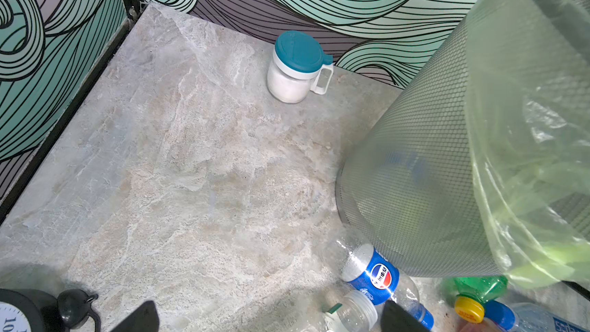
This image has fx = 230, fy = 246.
1. Seen from the camera, which direction should I sweep my arm to get from the white jar at 298,63 over to the alarm clock at 7,329: left or right?
left
2. Consider two statements: the alarm clock at 7,329 is to the right of the white jar at 298,63, and the alarm clock at 7,329 is to the left of the white jar at 298,63. Which statement holds, the first claim or the second claim?
the second claim
